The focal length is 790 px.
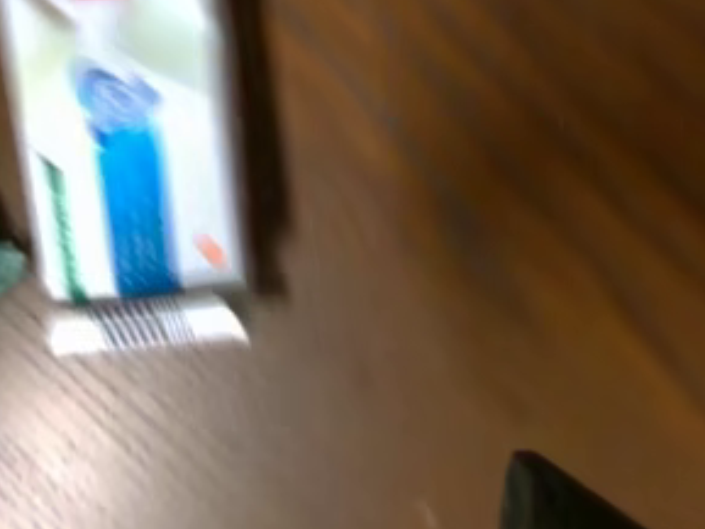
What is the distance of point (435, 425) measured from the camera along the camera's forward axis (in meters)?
0.203

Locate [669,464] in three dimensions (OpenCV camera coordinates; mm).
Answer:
(74, 47, 203)

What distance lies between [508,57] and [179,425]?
0.123 m

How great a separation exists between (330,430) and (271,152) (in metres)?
0.072

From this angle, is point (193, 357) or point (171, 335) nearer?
point (171, 335)

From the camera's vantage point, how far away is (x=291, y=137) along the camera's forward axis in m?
0.196

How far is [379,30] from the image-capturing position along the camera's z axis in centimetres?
19.3

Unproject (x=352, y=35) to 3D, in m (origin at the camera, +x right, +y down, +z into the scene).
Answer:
(-0.001, -0.056, 0.194)

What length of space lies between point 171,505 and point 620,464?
4.42 inches

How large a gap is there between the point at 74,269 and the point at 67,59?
4.8 centimetres

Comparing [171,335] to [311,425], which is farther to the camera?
[311,425]

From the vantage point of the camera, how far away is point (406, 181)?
197 mm

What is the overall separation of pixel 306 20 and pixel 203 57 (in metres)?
0.034

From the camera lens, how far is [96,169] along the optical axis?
0.562 feet

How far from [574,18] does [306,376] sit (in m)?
0.107

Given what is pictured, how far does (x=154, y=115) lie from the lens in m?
0.170

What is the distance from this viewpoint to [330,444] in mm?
204

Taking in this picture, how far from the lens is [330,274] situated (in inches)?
7.86

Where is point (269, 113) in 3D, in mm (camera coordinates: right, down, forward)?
(-21, -38, 196)

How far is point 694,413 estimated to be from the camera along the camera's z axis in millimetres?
202
